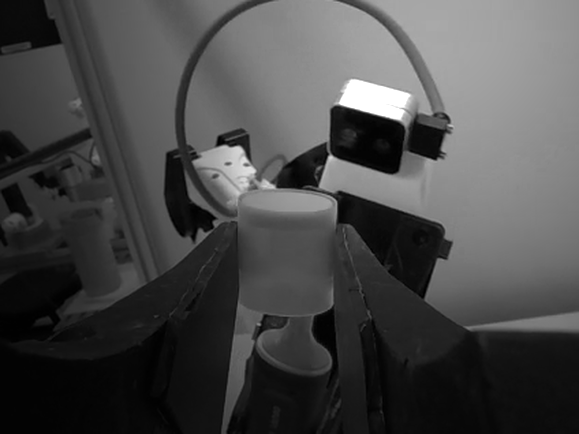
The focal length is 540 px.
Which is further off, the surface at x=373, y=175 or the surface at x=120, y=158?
The surface at x=120, y=158.
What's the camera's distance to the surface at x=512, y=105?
29.1 inches.
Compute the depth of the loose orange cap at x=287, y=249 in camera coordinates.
5.2 inches.
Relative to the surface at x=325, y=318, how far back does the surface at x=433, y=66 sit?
18.9 inches.
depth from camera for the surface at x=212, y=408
4.0 inches.
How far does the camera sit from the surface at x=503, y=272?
33.0 inches.
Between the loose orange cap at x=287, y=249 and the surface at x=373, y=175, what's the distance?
6.7 inches.
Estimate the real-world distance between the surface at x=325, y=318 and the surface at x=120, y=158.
25.9 inches.
